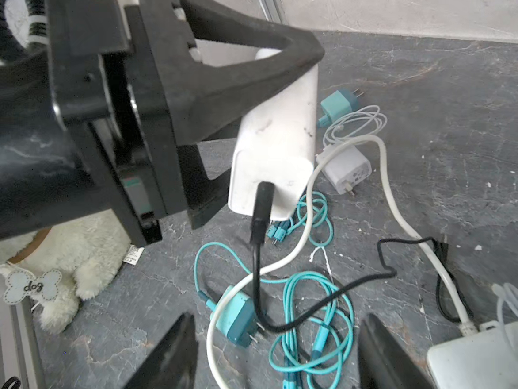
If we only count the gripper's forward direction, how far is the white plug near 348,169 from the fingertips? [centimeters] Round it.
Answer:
25 centimeters
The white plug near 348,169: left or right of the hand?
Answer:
Right
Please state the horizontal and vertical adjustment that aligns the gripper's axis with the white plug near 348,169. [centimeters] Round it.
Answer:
8 centimeters right, 9 centimeters down
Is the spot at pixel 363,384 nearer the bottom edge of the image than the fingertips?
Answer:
Yes
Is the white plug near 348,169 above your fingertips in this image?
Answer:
Yes
